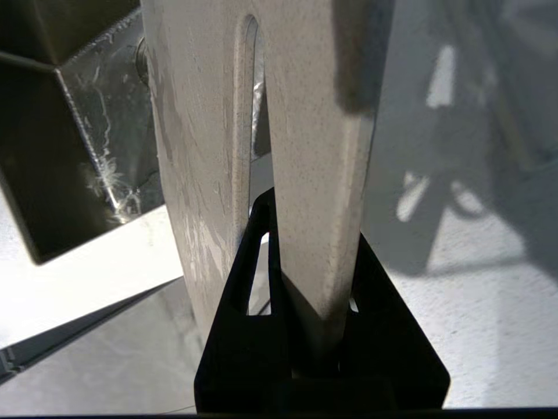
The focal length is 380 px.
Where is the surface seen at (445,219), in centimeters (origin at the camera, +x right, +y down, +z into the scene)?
(17.5, 1.0, 40.5)

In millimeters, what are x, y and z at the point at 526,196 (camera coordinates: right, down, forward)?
(245, -12, 383)

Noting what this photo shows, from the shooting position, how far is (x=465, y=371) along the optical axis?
0.41 metres

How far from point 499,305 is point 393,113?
0.23 metres

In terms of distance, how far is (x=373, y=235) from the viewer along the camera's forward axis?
425 mm

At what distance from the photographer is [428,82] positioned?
39.8 cm

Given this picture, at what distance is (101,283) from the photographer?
1.778 feet

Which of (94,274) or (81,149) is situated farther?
(81,149)

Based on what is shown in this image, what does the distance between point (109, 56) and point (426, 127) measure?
2.264ft

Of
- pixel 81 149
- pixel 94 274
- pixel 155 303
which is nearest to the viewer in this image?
pixel 94 274

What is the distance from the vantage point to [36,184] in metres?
0.70

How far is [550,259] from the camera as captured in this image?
383 mm

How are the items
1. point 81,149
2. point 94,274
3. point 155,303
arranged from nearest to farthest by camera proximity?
point 94,274, point 81,149, point 155,303

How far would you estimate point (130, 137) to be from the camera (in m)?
0.80

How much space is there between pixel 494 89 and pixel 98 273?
0.55m

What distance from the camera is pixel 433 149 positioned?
15.81 inches

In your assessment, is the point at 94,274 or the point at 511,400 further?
the point at 94,274

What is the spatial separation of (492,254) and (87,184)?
2.539 ft

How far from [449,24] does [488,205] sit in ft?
0.62

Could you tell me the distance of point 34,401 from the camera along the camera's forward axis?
1.76 m

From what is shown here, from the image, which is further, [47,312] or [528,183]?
[47,312]

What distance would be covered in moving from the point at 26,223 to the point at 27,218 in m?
0.01

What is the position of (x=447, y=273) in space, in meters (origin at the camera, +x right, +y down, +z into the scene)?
(0.180, 0.069, 0.410)
